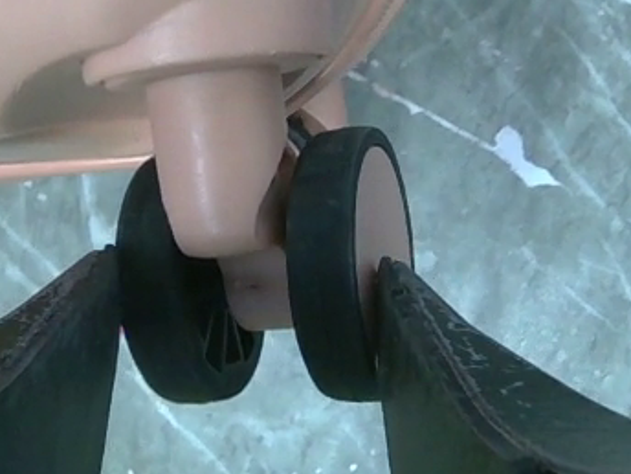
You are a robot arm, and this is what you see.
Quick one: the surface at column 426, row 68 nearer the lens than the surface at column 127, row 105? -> no
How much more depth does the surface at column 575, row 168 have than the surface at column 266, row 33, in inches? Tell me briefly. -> About 8.1 inches further away.
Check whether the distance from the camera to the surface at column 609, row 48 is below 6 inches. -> no
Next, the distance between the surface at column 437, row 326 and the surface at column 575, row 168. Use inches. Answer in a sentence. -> It's about 9.7 inches.
